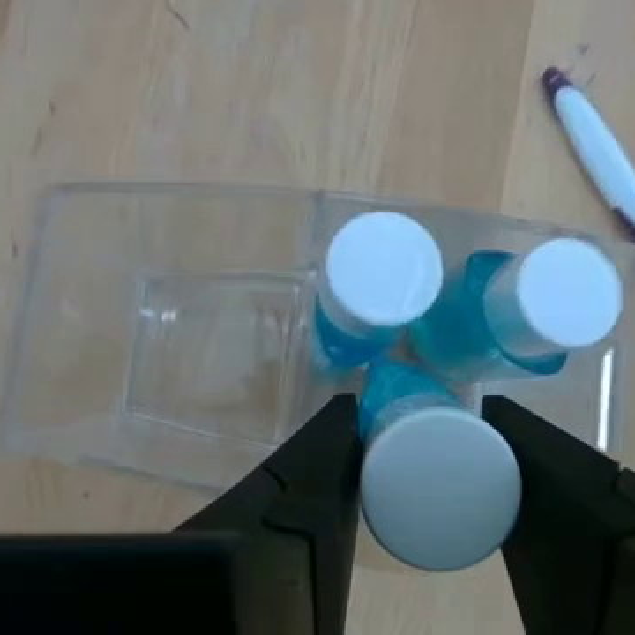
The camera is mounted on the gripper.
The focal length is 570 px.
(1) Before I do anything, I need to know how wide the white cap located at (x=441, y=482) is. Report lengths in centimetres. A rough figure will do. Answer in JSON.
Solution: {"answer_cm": 2}
